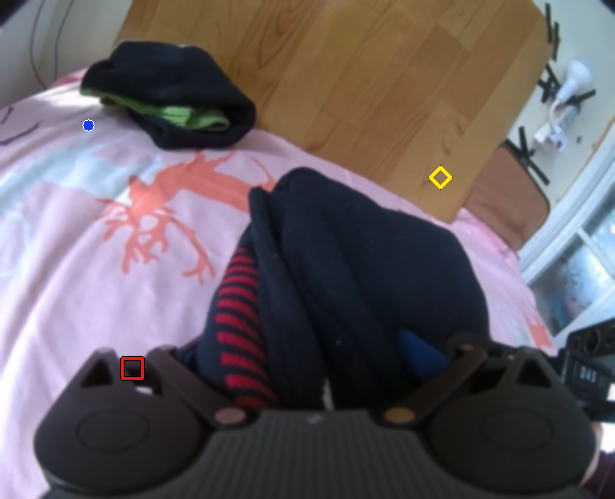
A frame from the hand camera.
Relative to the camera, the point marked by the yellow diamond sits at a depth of fifty-two centimetres.
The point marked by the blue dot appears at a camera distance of twenty-one centimetres.
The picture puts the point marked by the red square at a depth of eight centimetres.
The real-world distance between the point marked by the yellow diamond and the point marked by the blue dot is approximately fifty-nine centimetres.
